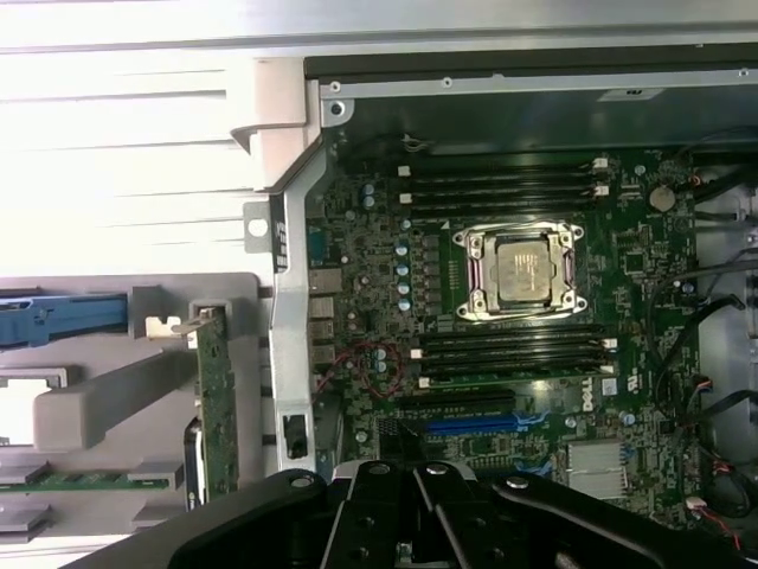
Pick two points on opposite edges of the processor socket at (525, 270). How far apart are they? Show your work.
Actual size ≈ 8.1 cm
Endpoints: (468, 273), (573, 268)
Size in pixels = √((573 − 468)² + (273 − 268)²) = 105 px
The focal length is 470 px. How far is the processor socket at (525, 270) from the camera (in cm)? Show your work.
Distance = focal length × actual size ÷ size in pixels = 470 × 8.1 ÷ 105 = 36.3 cm
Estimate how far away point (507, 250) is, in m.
0.353
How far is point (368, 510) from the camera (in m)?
0.088
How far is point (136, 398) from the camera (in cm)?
29.3
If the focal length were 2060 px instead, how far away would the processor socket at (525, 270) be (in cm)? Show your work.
Distance = focal length × actual size ÷ size in pixels = 2060 × 8.1 ÷ 105 = 158.9 cm
